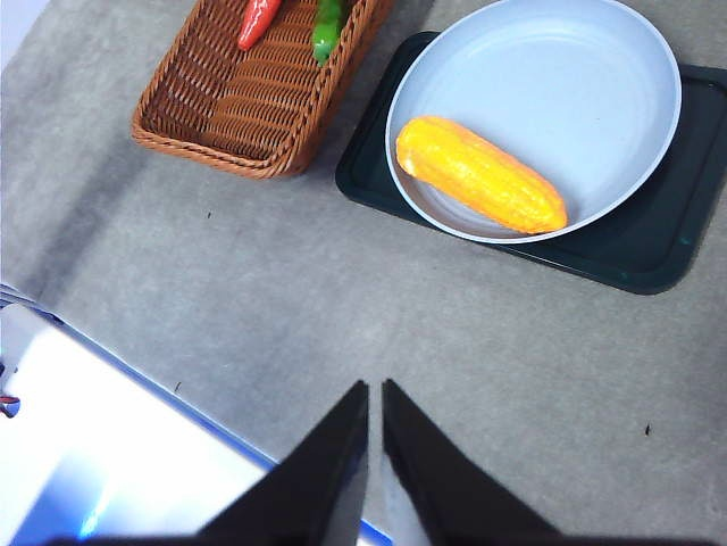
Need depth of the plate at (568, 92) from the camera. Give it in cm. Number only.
37.6
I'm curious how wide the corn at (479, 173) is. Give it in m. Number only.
0.044
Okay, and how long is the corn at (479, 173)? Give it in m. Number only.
0.129
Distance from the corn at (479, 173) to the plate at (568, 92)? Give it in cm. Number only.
10.8
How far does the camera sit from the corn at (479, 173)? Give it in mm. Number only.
334
